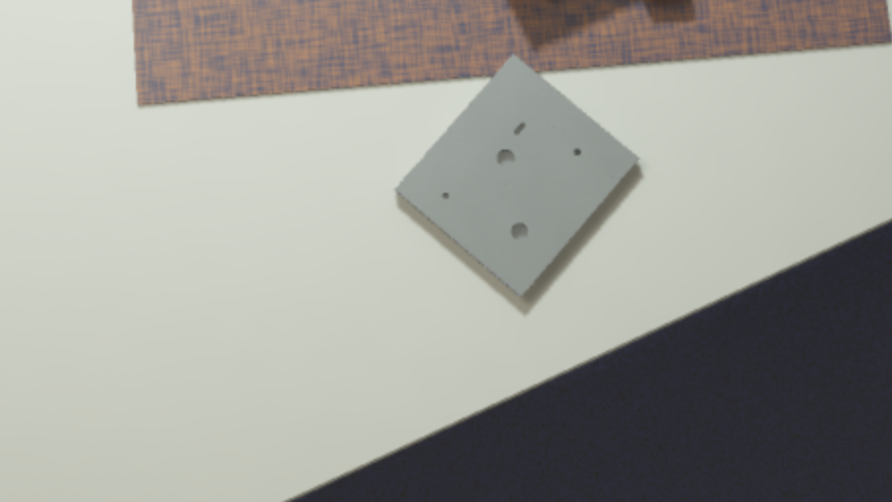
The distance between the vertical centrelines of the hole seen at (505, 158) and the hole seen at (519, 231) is 2 inches.
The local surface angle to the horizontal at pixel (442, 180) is 0°.
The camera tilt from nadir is 7°.
